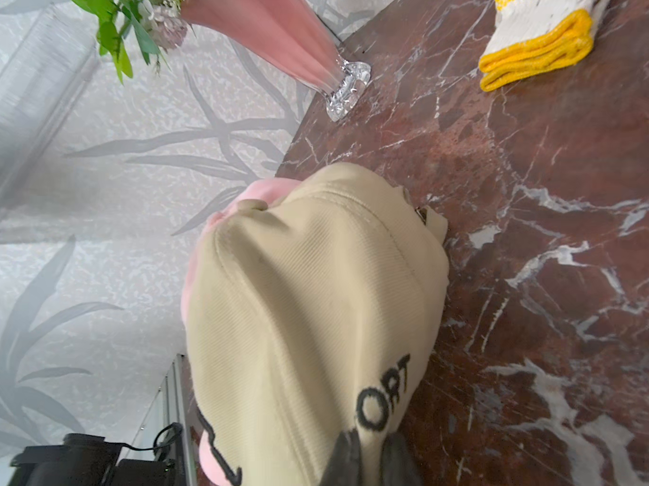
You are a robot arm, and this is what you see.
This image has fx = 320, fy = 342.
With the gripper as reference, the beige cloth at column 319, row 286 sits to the left.
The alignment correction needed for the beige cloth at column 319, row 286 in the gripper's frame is 2 centimetres to the left and 3 centimetres up.
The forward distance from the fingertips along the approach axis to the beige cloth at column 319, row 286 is 4 centimetres.
